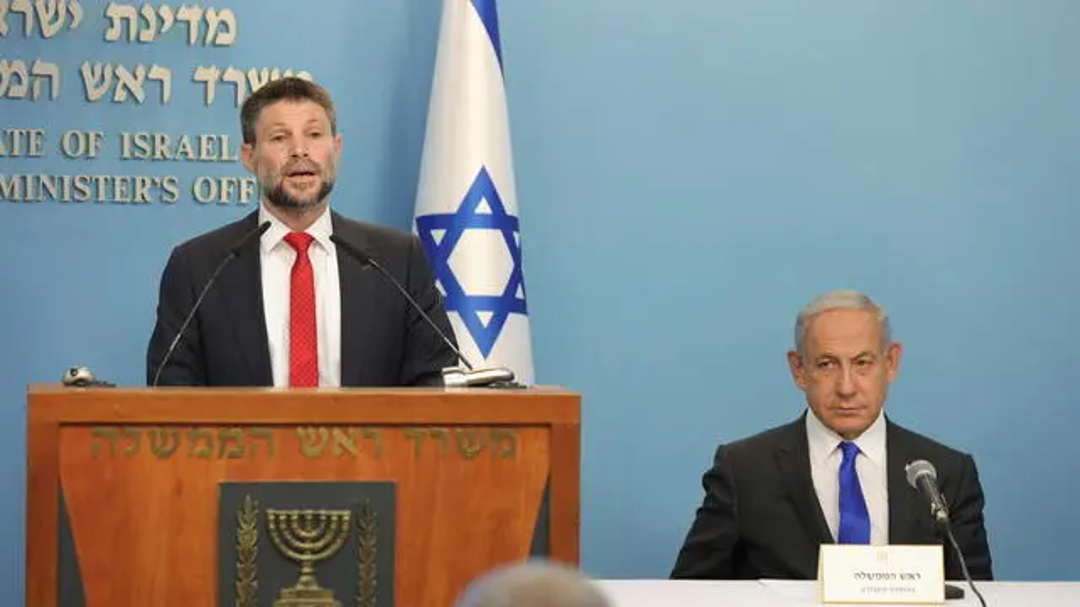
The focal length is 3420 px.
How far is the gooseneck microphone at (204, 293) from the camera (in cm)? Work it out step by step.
Edge pixels: (262, 222), (149, 385)
Physical span across the view: about 37.0 cm
Span in pixels = sqrt((262 - 149)^2 + (385 - 222)^2) = 198 px
Depth = focal length * physical span / span in pixels = 3420 * 37.0 / 198 = 639.1 cm
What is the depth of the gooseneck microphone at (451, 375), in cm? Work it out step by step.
Edge pixels: (334, 235), (521, 387)
Physical span across the view: about 38.9 cm
Span in pixels = sqrt((521 - 334)^2 + (387 - 235)^2) = 241 px
Depth = focal length * physical span / span in pixels = 3420 * 38.9 / 241 = 552.0 cm
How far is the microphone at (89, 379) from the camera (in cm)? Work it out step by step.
Edge pixels: (62, 384), (115, 384)
Physical span across the view: about 8.1 cm
Span in pixels = 115 - 62 = 53 px
Depth = focal length * physical span / span in pixels = 3420 * 8.1 / 53 = 522.7 cm
